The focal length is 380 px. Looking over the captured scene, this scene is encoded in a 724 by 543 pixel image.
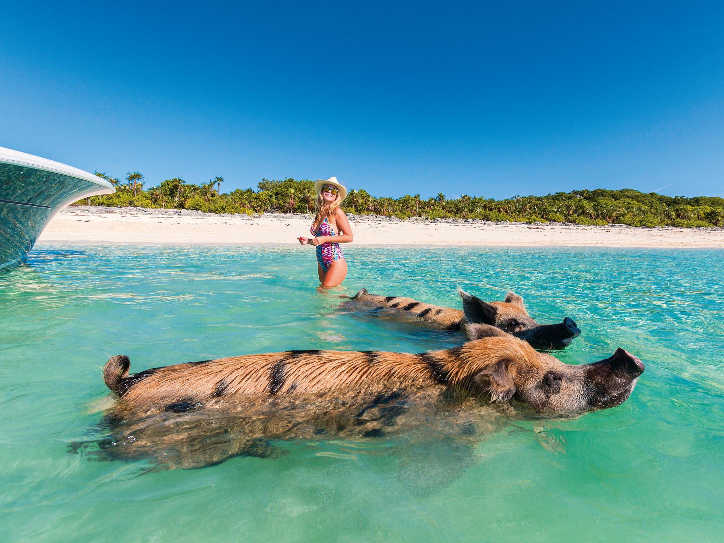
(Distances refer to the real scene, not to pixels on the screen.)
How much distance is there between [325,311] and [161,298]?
10.7 ft

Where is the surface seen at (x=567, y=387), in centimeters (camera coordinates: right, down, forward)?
(142, 80, 258)

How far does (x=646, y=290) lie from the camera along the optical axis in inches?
374

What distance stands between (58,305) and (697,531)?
25.8 feet

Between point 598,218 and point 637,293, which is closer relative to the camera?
point 637,293

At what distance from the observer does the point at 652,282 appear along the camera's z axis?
1136 centimetres

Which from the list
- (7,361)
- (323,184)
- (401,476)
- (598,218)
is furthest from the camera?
(598,218)

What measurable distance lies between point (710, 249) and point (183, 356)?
42.7 meters

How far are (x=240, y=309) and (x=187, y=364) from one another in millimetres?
3755

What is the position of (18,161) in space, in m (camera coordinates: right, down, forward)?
(-5.62, -1.80, 6.22)

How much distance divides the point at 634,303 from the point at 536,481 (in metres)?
7.24

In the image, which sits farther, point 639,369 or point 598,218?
point 598,218

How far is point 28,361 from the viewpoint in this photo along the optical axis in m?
3.72

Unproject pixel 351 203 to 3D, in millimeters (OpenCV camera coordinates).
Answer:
(-2042, -13552, 74531)

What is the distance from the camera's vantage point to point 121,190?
6800 centimetres

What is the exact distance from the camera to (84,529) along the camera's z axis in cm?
171

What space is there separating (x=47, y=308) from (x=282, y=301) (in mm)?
3648

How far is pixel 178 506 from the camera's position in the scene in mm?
1852

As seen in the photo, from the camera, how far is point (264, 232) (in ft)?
104

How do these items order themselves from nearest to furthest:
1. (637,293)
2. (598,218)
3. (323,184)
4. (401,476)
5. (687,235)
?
(401,476), (323,184), (637,293), (687,235), (598,218)

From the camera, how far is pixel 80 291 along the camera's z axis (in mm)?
7486

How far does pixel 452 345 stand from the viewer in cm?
480

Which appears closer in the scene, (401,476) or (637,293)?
(401,476)
